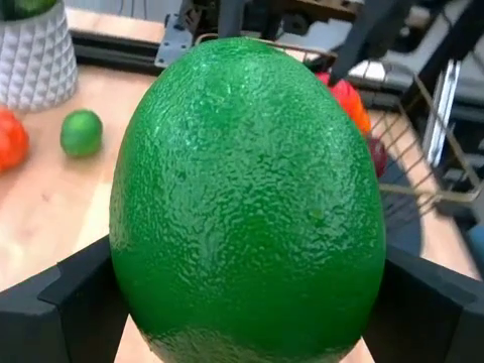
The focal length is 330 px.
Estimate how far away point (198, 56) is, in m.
0.077
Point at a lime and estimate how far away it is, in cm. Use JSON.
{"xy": [82, 130], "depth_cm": 39.3}
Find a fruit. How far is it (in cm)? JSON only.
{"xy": [247, 230], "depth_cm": 6.3}
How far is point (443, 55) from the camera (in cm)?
48.3
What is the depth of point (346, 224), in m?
0.065
